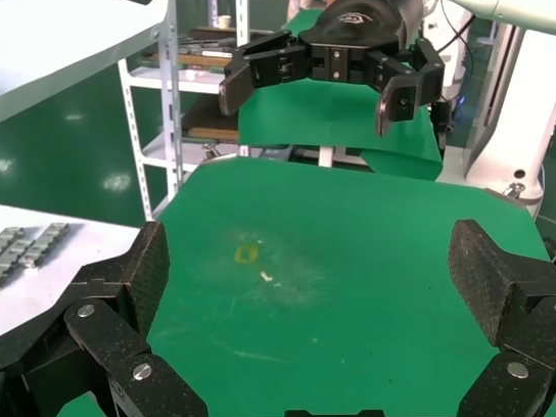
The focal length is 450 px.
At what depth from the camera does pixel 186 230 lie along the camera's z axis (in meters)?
0.68

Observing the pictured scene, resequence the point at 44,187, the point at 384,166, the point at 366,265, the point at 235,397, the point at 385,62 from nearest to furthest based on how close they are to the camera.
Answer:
the point at 385,62 → the point at 235,397 → the point at 366,265 → the point at 384,166 → the point at 44,187

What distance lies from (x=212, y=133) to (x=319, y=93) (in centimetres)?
58.5

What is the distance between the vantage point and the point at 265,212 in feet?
2.42

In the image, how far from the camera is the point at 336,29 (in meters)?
0.33

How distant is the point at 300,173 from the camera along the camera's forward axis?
858mm

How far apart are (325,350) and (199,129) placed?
146.0 cm

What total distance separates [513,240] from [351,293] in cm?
31.4

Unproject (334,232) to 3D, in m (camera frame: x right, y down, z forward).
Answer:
(0.089, 0.038, 0.704)

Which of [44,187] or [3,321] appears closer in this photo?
[3,321]

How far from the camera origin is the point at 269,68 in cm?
32.4

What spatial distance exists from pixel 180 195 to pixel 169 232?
4.04 inches

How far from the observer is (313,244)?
0.67 metres

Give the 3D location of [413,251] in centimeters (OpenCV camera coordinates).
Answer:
(20.5, 6.6, 67.4)

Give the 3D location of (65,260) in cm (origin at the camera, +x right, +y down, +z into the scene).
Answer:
(-38.0, 9.3, 79.3)

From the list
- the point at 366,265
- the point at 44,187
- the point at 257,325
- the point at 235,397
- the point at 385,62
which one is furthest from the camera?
the point at 44,187

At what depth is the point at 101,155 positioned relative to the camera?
8.693 feet

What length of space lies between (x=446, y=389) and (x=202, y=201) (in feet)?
1.51

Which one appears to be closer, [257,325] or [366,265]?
[257,325]

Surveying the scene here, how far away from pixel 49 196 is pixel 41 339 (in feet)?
8.07

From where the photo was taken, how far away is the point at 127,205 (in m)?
2.26

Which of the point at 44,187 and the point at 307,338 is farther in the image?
the point at 44,187

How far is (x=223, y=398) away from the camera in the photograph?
0.45 metres
